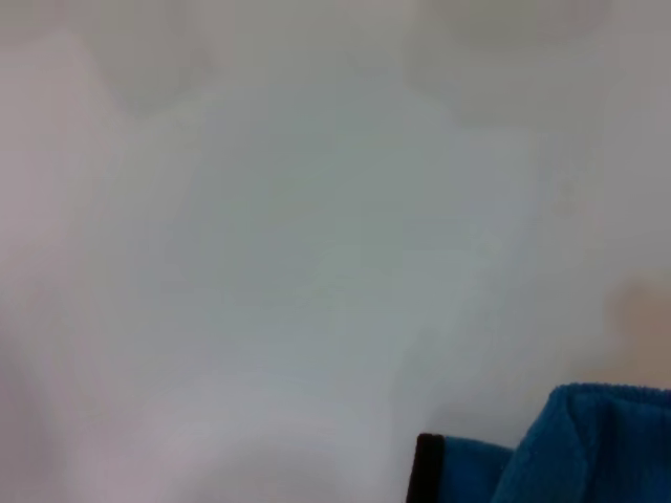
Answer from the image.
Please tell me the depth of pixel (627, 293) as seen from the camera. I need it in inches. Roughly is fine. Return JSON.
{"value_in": 8}
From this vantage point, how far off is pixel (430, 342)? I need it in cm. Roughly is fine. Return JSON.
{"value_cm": 21}
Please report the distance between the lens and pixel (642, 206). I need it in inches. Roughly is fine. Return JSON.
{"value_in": 8}
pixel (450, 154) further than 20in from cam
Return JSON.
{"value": false}
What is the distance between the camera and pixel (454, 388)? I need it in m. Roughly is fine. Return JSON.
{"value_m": 0.21}
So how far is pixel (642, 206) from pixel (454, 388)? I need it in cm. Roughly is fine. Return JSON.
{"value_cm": 9}
